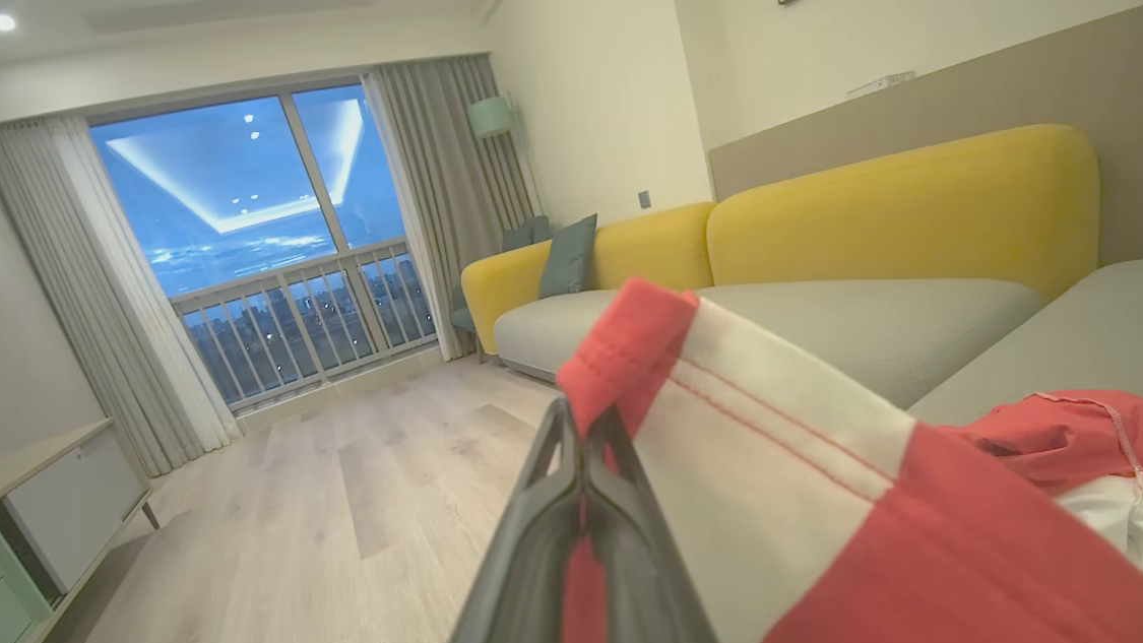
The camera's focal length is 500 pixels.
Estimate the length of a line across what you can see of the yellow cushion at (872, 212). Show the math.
Actual span ≈ 120.7 cm
Edges: (712, 212), (1097, 212)
Span in the image = 1097 - 712 = 385 px
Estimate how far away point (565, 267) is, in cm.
295.5
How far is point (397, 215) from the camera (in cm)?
393.6
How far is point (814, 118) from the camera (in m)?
1.884
